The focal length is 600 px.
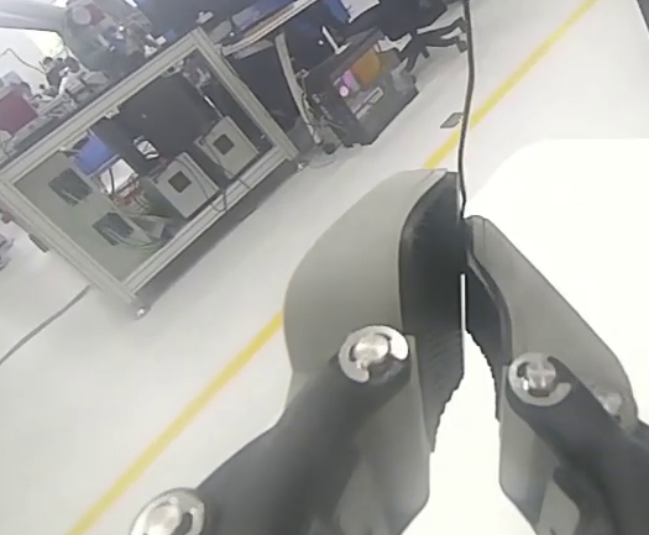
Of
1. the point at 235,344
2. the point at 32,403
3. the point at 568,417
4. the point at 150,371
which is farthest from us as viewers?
the point at 32,403

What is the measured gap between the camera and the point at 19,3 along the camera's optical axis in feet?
11.02

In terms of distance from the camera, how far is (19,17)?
3.36 metres

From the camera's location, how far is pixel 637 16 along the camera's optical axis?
2.39 metres

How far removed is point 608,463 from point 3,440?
3831 mm

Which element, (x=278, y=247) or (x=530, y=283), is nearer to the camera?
(x=530, y=283)

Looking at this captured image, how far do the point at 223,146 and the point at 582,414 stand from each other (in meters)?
3.49

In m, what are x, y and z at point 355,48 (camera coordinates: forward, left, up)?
(3.258, -0.159, 1.209)

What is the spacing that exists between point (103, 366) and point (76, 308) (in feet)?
4.07

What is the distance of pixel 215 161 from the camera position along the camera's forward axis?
3.42 metres

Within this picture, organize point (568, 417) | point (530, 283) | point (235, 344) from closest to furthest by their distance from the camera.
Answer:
1. point (568, 417)
2. point (530, 283)
3. point (235, 344)

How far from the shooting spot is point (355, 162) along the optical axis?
125.66 inches

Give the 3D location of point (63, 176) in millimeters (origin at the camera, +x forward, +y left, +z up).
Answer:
(3184, 1251, 451)

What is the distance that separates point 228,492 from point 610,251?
53.9 cm

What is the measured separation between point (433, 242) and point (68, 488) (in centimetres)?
279.0

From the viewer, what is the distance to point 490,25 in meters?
3.53

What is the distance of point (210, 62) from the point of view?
128.72 inches

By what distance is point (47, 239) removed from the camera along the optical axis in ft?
10.28

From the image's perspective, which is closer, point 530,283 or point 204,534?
point 204,534

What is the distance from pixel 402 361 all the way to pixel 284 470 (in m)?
0.02

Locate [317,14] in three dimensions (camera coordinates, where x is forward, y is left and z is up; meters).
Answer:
(3.571, 0.056, 1.524)

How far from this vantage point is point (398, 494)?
90 mm

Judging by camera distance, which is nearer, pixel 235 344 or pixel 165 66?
pixel 235 344
